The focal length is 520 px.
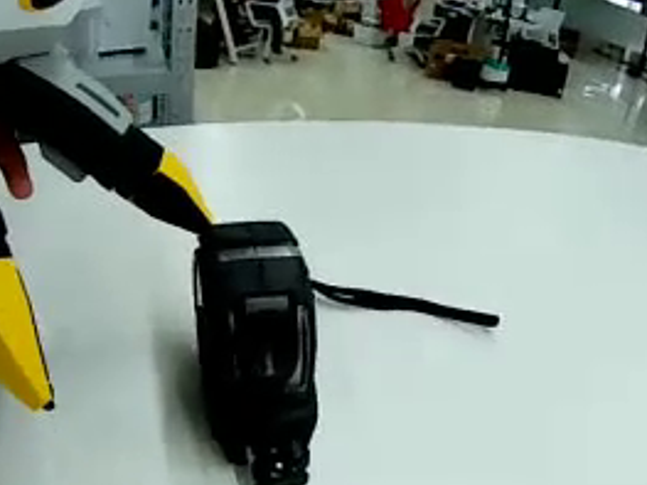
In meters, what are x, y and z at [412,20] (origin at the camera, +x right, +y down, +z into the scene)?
(0.915, -2.287, 4.965)

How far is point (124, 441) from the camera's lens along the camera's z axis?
204 mm

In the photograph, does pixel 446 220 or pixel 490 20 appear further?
pixel 490 20

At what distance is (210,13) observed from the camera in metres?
4.056

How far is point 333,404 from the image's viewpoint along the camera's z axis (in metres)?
0.240

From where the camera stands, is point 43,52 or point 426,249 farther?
point 426,249

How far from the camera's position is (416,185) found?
1.574 ft

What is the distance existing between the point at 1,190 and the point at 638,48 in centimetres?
676.7

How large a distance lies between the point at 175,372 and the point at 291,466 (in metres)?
0.084

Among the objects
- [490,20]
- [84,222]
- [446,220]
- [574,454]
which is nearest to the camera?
[574,454]

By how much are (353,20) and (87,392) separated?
18.998 ft

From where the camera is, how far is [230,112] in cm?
314.2

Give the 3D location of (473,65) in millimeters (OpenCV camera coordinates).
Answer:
(1396, -1671, 4531)

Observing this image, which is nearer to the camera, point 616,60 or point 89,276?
point 89,276

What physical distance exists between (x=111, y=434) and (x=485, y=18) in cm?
527.3

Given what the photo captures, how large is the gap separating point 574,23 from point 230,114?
4.697 m

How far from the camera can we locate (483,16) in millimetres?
4641

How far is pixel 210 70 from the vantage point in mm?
4129

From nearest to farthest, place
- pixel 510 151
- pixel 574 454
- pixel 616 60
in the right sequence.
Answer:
1. pixel 574 454
2. pixel 510 151
3. pixel 616 60

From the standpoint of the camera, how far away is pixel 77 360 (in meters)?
0.242

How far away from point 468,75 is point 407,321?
471.6 centimetres

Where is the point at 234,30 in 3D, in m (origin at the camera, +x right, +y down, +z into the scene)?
(-0.747, -1.869, 4.256)

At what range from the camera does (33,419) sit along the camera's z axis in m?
0.205
